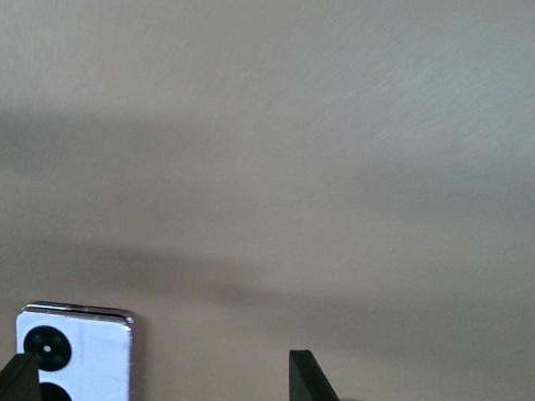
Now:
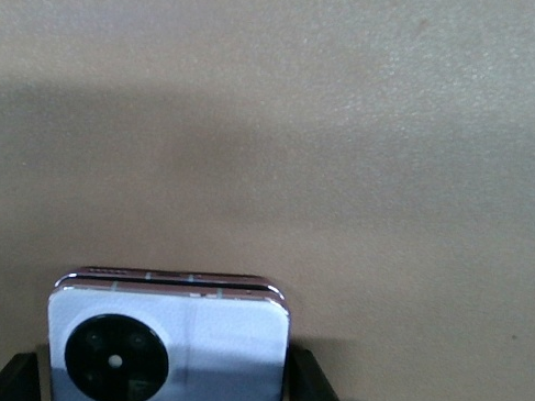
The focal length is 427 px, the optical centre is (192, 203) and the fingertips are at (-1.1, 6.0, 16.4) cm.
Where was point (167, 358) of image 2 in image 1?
[71, 348]
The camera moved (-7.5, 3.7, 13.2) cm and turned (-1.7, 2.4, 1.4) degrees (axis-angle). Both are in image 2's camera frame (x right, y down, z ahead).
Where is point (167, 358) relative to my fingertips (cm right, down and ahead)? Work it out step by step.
Same point in image 1: (71, 348)
Lens distortion: small
Corrected for the turn = (71, 348) rotated by (1.7, -2.4, -1.4) degrees = (56, 339)
Disparity in x = 56 − 167 = -111 px
Pixels from centre = 56 − 192 = -136 px
Depth = (focal length × move right − pixels from centre × move ahead) / disparity = (427 × (-7.5) − (-136) × 13.2) / (-111) = (-3202.5 − (-1795.2)) / (-111) = -1407.3 / (-111) = 12.7 cm
Right of the camera = (x − centre x) × depth / focal length = (167 − 192) × 12.7 / 427 = -0.7 cm
Down from the camera = (y − centre y) × depth / focal length = (358 − 203) × 12.7 / 427 = 4.6 cm
From the fingertips = (right, down, depth) − fingertips = (-0.7, 4.6, 12.7) − (-1.1, 6.0, 16.4) = (0.4, -1.4, -3.7) cm
Between the fingers? maybe
